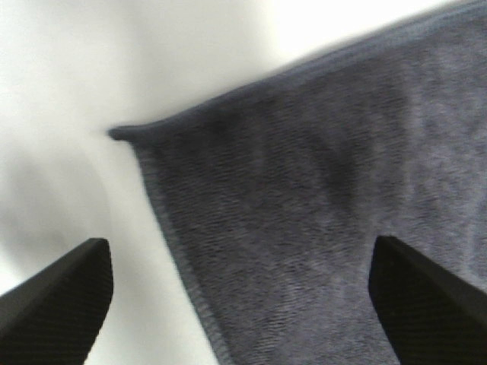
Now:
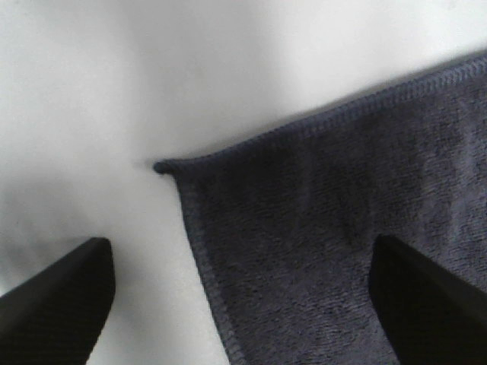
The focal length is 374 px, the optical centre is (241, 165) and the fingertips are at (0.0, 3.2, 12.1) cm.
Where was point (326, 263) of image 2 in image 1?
[285, 224]
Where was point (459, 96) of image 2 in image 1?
[403, 57]
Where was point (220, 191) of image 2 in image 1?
[176, 156]
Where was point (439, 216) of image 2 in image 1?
[392, 176]
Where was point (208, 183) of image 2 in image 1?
[163, 149]
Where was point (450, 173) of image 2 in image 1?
[399, 134]
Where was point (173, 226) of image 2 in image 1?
[134, 192]
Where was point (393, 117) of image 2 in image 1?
[340, 81]
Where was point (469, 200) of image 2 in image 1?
[420, 160]
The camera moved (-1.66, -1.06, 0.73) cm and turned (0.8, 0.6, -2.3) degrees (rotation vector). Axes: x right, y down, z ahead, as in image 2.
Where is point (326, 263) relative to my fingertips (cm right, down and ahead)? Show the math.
Same point in image 1: (285, 224)
Lens distortion: small
Corrected for the turn = (285, 224) rotated by (-0.8, -0.6, 2.3) degrees = (279, 231)
Shift in x = 279 − 326 = -47 px
Pixels from centre = 279 − 241 = 38 px
Depth = (focal length × move right − pixels from centre × move ahead) / shift = (374 × (-1.66) − 38 × 0.73) / (-47) = (-620.84 − 27.74) / (-47) = -648.58 / (-47) = 13.8 cm
Right of the camera = (x − centre x) × depth / focal length = (326 − 241) × 13.8 / 374 = 3.1 cm
Down from the camera = (y − centre y) × depth / focal length = (263 − 165) × 13.8 / 374 = 3.6 cm
From the fingertips = (right, down, depth) − fingertips = (3.1, 3.6, 13.8) − (0.0, 3.2, 12.1) = (3.1, 0.4, 1.7) cm
Would the fingertips close on that exact spot? maybe
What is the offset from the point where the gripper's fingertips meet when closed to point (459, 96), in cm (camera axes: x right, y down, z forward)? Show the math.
Same point in image 1: (403, 57)
Lens distortion: small
Corrected for the turn = (403, 57) rotated by (-0.8, -0.6, 2.3) degrees = (402, 70)
Shift in x = 402 − 459 = -57 px
Pixels from centre = 402 − 241 = 161 px
Depth = (focal length × move right − pixels from centre × move ahead) / shift = (374 × (-1.66) − 161 × 0.73) / (-57) = (-620.84 − 117.53) / (-57) = -738.37 / (-57) = 13.0 cm
Right of the camera ≈ 7.4 cm
Down from the camera ≈ -2.4 cm
From the fingertips = (right, down, depth) − fingertips = (7.4, -2.4, 13.0) − (0.0, 3.2, 12.1) = (7.4, -5.6, 0.9) cm
Would the fingertips close on that exact spot? no
